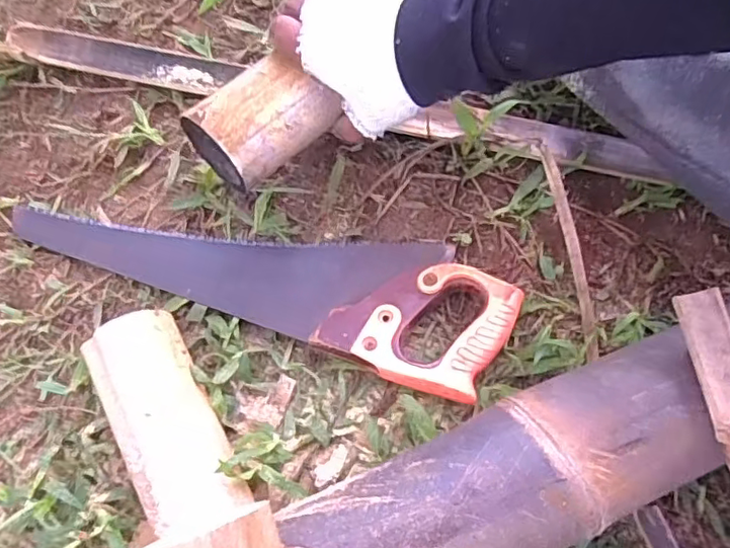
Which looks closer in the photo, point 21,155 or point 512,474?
point 512,474

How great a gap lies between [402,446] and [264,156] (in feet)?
0.82

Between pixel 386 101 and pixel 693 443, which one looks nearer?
pixel 693 443

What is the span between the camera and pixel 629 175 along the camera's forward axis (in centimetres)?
53.9

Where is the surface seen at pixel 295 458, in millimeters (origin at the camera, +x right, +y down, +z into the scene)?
(-56, 148, 496)

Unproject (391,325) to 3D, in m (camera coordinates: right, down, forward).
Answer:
(0.022, 0.042, 0.497)

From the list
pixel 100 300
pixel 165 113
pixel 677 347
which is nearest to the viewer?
pixel 677 347

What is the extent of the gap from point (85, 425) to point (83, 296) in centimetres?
11.7

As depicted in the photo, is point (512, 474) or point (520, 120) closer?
point (512, 474)

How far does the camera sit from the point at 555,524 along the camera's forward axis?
358mm

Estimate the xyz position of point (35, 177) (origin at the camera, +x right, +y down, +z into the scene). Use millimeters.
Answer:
(-315, -92, 607)

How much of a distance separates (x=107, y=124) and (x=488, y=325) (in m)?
0.42

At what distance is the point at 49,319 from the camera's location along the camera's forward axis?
21.73 inches

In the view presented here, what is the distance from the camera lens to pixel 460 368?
1.568ft

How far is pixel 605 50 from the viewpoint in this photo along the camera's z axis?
36.9 cm

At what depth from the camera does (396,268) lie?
0.53 m

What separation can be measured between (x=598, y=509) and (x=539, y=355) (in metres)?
0.15

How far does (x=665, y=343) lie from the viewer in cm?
40.5

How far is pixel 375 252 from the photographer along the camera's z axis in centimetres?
54.2

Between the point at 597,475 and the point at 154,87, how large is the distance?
525 mm

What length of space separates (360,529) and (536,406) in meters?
0.13

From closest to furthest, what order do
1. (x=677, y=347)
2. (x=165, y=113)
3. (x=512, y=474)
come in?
1. (x=512, y=474)
2. (x=677, y=347)
3. (x=165, y=113)

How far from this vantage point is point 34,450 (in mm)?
523
